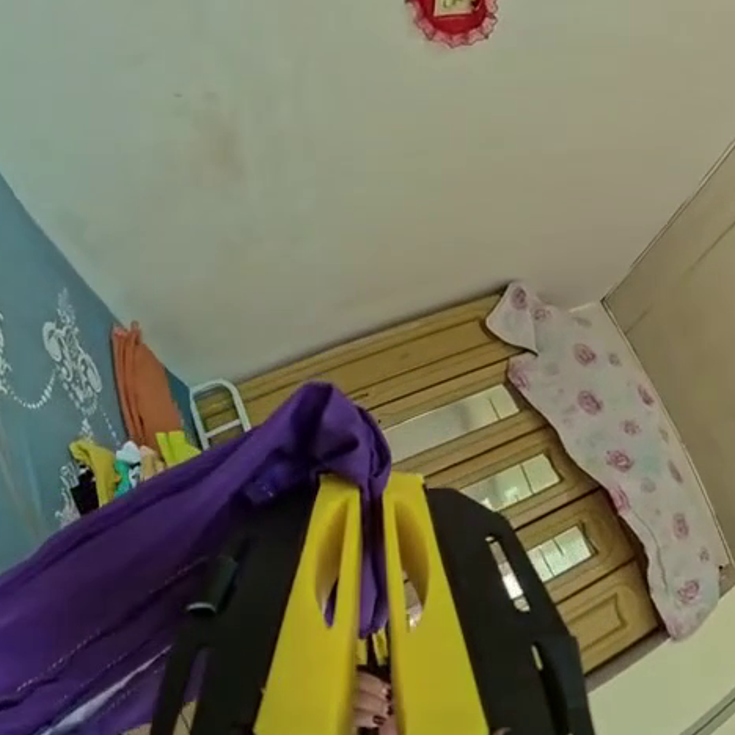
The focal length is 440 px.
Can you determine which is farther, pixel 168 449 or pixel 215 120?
pixel 215 120

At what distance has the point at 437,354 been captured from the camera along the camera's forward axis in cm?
250.9

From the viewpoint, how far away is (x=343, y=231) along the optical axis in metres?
1.821

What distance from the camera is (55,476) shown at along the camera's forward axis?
0.768 metres

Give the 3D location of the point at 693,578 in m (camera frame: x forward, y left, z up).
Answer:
(1.873, -1.874, -1.066)

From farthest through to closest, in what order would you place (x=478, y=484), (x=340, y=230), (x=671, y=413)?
(x=671, y=413), (x=478, y=484), (x=340, y=230)

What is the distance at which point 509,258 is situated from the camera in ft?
8.084

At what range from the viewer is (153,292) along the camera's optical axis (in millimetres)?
1612

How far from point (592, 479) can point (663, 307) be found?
1531 millimetres

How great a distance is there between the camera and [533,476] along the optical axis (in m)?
2.285

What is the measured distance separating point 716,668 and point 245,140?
11.294 feet

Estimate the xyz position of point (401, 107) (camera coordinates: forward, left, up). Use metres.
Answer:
(1.389, -0.106, 0.882)

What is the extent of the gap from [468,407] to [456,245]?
0.865 meters

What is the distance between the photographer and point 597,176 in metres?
2.025

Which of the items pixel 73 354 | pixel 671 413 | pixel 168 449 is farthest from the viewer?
pixel 671 413

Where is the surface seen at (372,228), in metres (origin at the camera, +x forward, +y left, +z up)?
(1.872, -0.022, 0.594)

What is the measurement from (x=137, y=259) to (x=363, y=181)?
0.849 m

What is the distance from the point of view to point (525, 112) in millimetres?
1556

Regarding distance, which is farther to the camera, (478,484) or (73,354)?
(478,484)

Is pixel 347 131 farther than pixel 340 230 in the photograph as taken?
No

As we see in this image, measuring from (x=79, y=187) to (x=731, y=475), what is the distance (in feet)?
12.249

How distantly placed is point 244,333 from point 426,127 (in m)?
1.215

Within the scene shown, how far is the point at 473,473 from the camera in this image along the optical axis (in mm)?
2275
